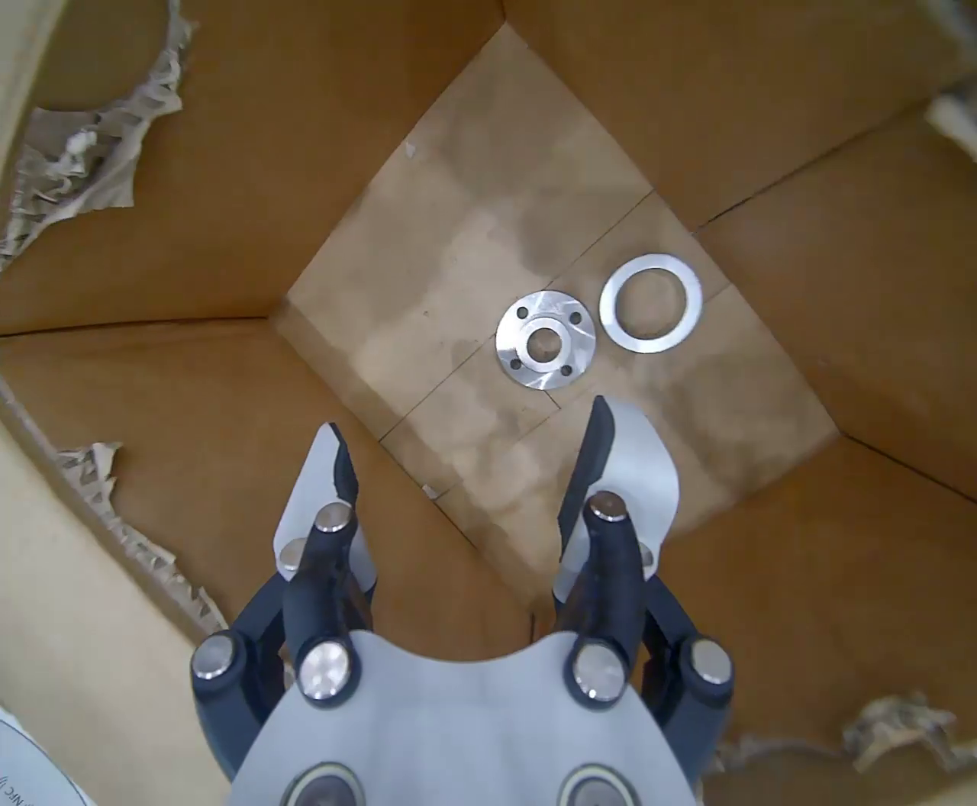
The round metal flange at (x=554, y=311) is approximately 6 centimeters in width.
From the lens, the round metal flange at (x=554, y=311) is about 22 centimeters away.
